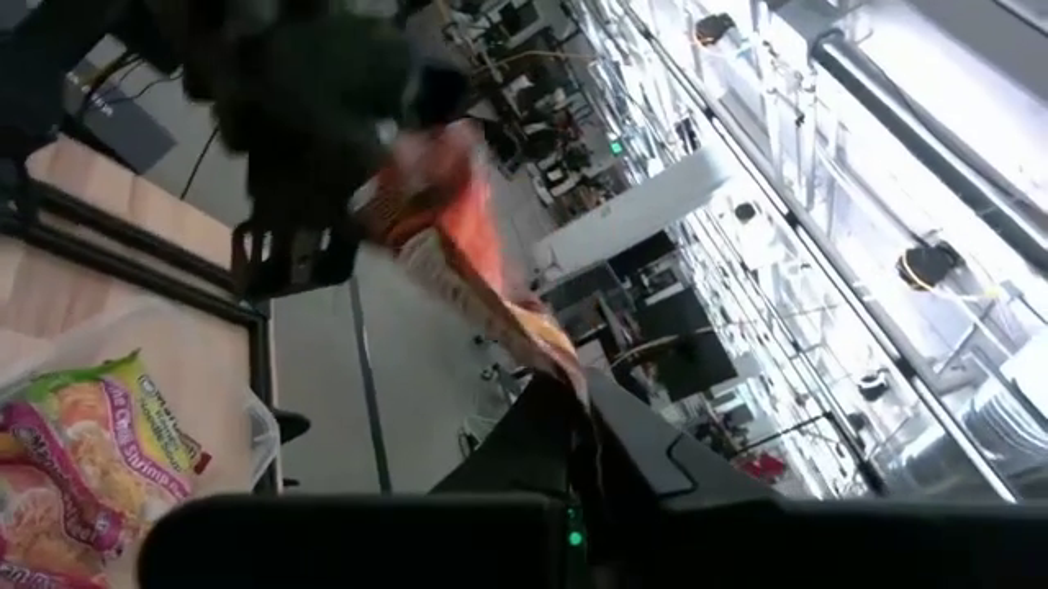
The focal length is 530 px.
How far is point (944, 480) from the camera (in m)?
3.87
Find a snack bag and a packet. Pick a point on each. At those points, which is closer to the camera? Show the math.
Snack bag: pixel (89, 418), depth ~ 38.7 cm
Packet: pixel (49, 558), depth ~ 34.9 cm
Comparison: 34.9 < 38.7
Closer: packet
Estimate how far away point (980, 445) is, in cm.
350.3
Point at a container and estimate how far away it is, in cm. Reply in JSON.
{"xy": [169, 326], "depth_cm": 49.8}
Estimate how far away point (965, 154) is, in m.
3.06
